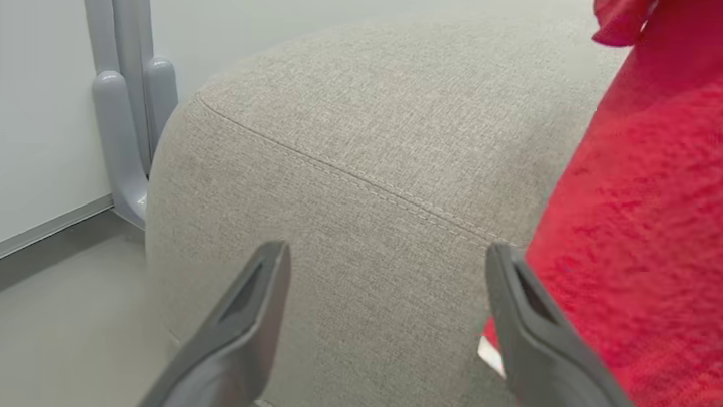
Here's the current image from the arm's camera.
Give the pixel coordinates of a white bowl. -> There isn't a white bowl in this view.
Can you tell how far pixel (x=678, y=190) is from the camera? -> 8.1 inches
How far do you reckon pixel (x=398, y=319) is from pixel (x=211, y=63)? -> 21.4 inches
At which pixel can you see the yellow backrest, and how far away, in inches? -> I don't see a yellow backrest.
